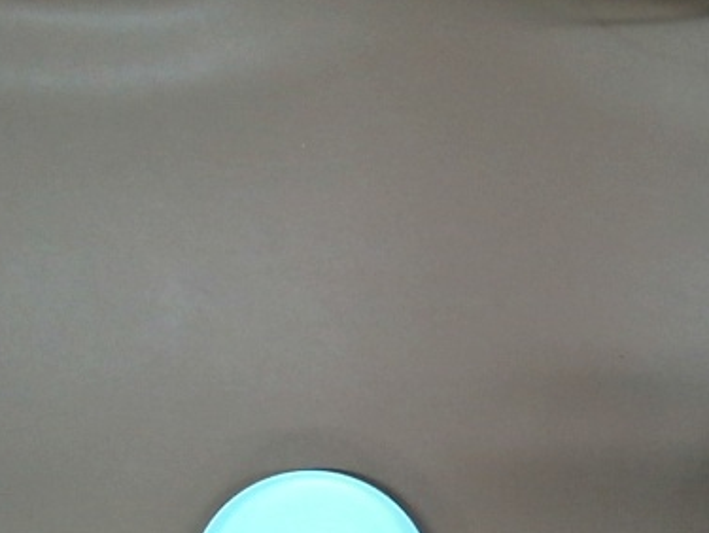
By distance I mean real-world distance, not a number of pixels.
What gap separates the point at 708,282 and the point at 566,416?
153mm

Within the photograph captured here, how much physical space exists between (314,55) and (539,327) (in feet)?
0.901

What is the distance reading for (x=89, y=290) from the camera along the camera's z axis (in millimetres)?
596

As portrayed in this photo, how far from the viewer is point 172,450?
577mm

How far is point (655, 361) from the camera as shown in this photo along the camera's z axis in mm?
544

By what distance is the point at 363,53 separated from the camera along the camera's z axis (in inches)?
23.33

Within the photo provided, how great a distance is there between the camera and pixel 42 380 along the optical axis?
0.593 m

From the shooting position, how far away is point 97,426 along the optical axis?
58.5 cm

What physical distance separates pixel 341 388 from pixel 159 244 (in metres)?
0.180

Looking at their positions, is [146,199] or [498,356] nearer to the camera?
[498,356]

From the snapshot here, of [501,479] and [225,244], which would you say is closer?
[501,479]

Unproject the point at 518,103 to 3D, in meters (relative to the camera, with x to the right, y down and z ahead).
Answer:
(0.129, -0.127, 0.576)

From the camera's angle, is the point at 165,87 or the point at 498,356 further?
the point at 165,87

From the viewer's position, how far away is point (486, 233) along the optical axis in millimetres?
568

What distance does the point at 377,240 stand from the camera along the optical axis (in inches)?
22.71

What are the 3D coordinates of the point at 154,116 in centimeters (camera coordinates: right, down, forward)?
(-15.3, -11.5, 60.5)

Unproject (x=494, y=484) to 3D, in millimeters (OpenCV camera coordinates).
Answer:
(108, 169, 548)

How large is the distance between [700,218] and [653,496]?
0.725 ft

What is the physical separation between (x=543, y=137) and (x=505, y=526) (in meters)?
0.305

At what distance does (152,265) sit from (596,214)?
13.69 inches

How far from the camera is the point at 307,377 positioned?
0.572 meters
